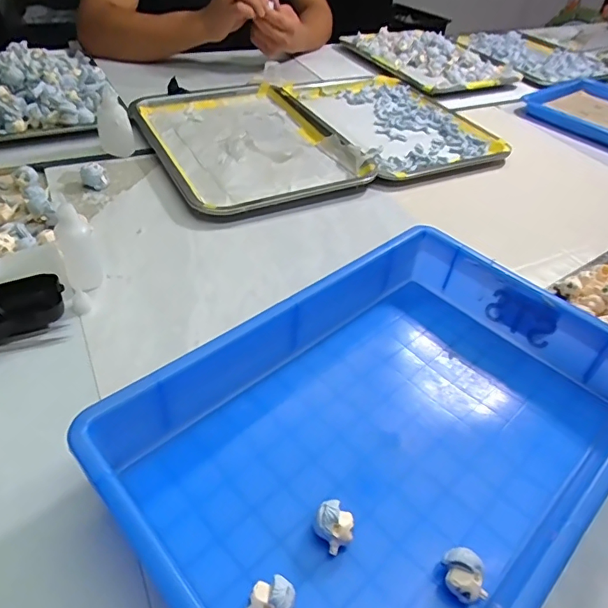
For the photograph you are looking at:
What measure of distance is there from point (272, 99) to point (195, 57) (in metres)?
0.231

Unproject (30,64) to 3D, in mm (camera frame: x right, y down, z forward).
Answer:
(-392, -344, 681)

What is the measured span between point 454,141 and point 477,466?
22.12 inches

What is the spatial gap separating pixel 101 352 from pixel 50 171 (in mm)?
338

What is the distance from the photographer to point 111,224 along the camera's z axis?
0.539 metres

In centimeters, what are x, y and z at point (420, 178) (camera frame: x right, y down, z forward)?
(16.2, -17.4, 66.0)

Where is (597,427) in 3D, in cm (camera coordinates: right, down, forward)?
(23.3, 9.8, 37.7)

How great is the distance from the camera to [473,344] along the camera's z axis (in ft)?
1.444

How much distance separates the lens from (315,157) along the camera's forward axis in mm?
689

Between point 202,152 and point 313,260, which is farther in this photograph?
point 202,152

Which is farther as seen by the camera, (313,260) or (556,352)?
(313,260)

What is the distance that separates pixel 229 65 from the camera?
0.919 metres

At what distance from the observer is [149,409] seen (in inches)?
12.60

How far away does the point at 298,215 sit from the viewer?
56.8 cm

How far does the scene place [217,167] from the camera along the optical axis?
638mm

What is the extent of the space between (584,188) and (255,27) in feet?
2.049

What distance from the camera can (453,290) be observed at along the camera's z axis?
0.475 metres

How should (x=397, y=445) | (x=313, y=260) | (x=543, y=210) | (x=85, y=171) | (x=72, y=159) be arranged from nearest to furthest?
(x=397, y=445)
(x=313, y=260)
(x=85, y=171)
(x=72, y=159)
(x=543, y=210)

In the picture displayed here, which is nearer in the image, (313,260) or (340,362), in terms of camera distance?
(340,362)

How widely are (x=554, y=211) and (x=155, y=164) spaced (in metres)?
0.602

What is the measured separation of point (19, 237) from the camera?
1.651 feet

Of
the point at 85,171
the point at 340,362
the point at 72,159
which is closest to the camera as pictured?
the point at 340,362

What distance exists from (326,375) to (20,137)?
22.03 inches
